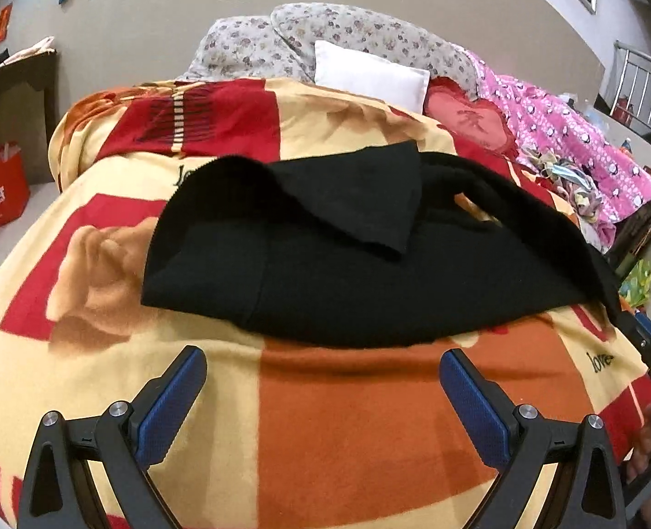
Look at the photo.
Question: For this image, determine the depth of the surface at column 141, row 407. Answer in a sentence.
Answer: Seen from the camera, the surface at column 141, row 407 lies at a depth of 2.5 inches.

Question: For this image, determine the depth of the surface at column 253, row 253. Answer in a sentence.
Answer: Seen from the camera, the surface at column 253, row 253 lies at a depth of 5.9 inches.

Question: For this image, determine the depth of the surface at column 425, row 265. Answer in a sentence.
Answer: Seen from the camera, the surface at column 425, row 265 lies at a depth of 7.4 inches.

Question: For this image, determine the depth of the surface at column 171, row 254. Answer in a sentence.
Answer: Seen from the camera, the surface at column 171, row 254 lies at a depth of 5.2 inches.

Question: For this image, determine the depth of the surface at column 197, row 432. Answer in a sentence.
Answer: Seen from the camera, the surface at column 197, row 432 lies at a depth of 3.6 inches.

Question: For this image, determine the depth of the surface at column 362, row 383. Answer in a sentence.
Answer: Seen from the camera, the surface at column 362, row 383 lies at a depth of 5.0 inches.

